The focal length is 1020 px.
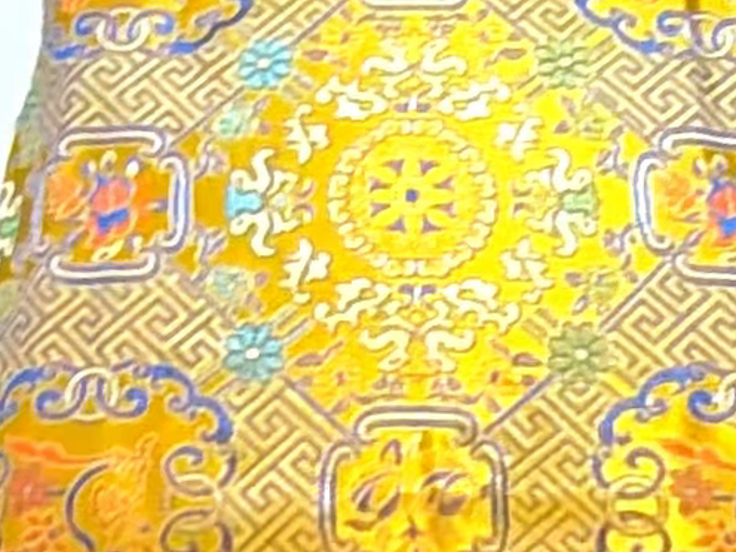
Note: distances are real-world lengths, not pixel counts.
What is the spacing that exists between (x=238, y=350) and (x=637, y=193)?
4.19 inches

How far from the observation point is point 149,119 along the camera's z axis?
265 mm

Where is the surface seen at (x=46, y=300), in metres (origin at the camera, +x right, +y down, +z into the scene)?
(-0.079, 0.006, 0.253)

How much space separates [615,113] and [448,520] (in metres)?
0.11

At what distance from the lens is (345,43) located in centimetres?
27.0

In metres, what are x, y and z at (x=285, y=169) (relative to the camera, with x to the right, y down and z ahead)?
(-0.020, -0.027, 0.259)

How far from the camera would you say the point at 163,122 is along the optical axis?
10.43 inches

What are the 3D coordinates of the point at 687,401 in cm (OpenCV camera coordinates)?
(7.6, 3.0, 23.8)

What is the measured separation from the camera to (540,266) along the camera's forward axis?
249 millimetres

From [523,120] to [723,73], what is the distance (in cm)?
5.5

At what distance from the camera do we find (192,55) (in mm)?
270

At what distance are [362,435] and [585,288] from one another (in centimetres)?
6.5

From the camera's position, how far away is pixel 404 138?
0.26 metres

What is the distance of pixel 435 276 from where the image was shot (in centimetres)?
24.9

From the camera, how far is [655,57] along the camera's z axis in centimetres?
26.6

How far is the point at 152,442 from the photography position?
0.24 metres

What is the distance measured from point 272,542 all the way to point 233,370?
4.1cm
